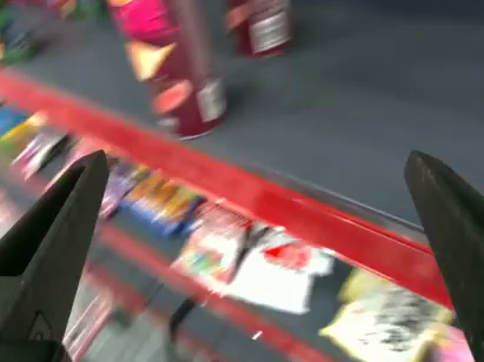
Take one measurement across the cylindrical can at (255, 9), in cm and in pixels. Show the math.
Real size ≈ 6.2 cm
Edges: (227, 11), (288, 8)
Size in the image = √((288 - 227)² + (11 - 8)²) = 61 px
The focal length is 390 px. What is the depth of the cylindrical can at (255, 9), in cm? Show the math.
Depth = focal length · real size / size in the image = 390 · 6.2 / 61 = 39.6 cm
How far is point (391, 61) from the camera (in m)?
0.380
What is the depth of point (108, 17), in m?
0.573
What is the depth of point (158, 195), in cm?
83.8
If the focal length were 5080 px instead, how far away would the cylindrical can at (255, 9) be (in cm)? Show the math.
Depth = focal length · real size / size in the image = 5080 · 6.2 / 61 = 516.3 cm
